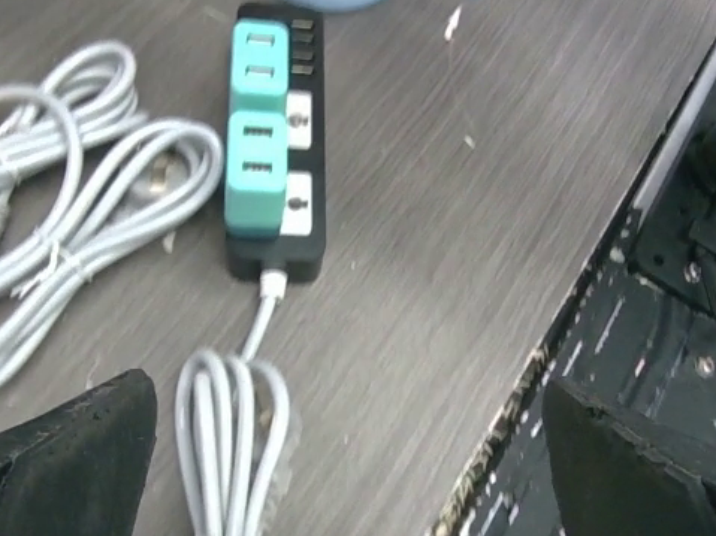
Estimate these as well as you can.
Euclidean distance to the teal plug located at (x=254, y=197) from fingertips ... 14.7 centimeters
